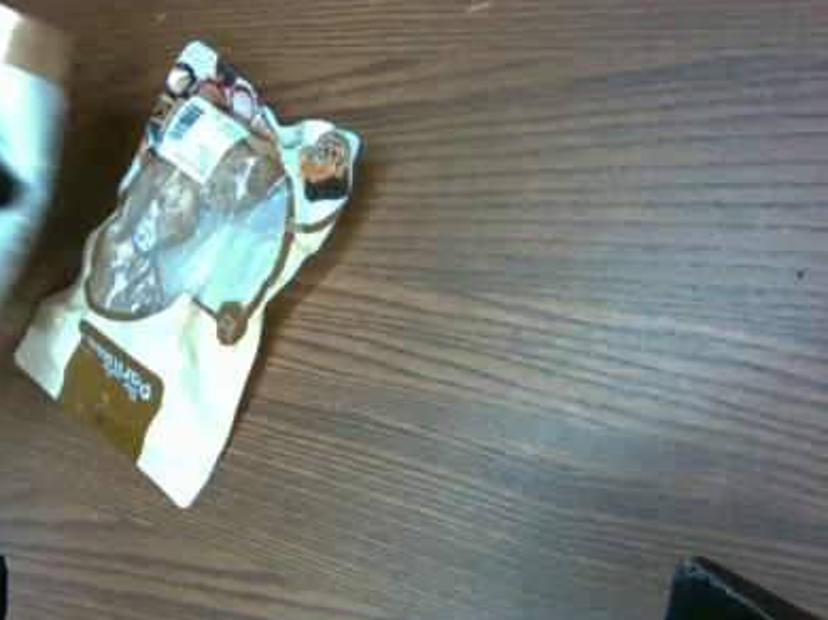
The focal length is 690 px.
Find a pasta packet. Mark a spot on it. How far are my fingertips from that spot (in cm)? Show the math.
Where the fingertips would meet: at (327, 593), depth: about 9.5 cm
Pasta packet: at (139, 345), depth: about 39.8 cm
Ahead = object depth - fingertip depth = 39.8 - 9.5 = 30.3 cm
Right of the fingertips: about -11.0 cm
Down from the fingertips: about -3.2 cm
Distance = sqrt(ahead^2 + right^2 + down^2) = sqrt(30.3^2 + (-11.0)^2 + (-3.2)^2) = 32.4 cm
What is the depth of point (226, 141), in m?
0.370
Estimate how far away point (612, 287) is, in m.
0.315
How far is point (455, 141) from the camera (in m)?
0.353
